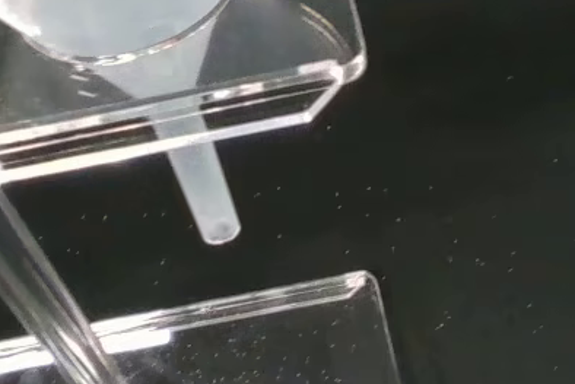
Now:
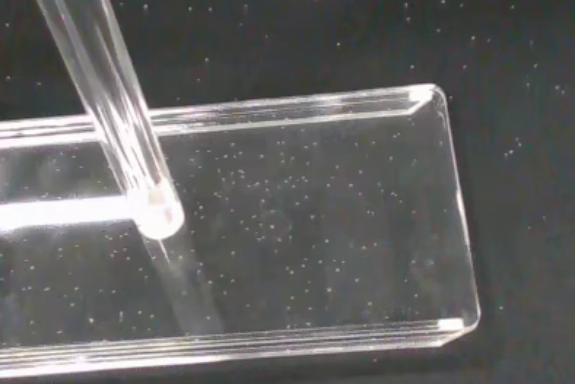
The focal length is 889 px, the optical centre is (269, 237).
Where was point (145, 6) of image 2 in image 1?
[104, 218]
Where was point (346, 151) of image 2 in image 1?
[293, 340]
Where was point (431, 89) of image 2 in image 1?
[363, 275]
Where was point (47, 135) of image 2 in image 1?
[21, 353]
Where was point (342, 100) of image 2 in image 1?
[285, 292]
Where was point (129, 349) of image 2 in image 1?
out of view
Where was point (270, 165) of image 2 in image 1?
[225, 361]
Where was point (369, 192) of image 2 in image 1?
[317, 378]
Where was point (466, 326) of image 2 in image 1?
out of view
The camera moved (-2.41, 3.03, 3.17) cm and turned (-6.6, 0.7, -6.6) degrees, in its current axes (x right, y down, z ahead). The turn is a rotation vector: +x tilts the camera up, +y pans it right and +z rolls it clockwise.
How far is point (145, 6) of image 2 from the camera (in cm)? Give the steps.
In image 1: (104, 218)
Lens distortion: small
With the camera's turn undone = (104, 218) rotated by (6.6, -0.7, 6.6) degrees = (100, 95)
Disparity in y = 95 − 6 = 89 px
Pixels from centre = 95 − 237 = -142 px
Depth = (focal length × move down − pixels from centre × move ahead) ÷ disparity = (889 × 3.03 − (-142) × 3.17) ÷ 89 = (2693.67 − (-450.14)) ÷ 89 = 3143.81 ÷ 89 = 35.3 cm
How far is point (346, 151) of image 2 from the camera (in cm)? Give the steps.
In image 1: (293, 340)
Lens distortion: small
With the camera's turn undone = (293, 340) rotated by (6.6, -0.7, 6.6) degrees = (276, 239)
Disparity in y = 239 − 151 = 88 px
Pixels from centre = 239 − 237 = 2 px
Depth = (focal length × move down − pixels from centre × move ahead) ÷ disparity = (889 × 3.03 − 2 × 3.17) ÷ 88 = (2693.67 − 6.34) ÷ 88 = 2687.33 ÷ 88 = 30.5 cm
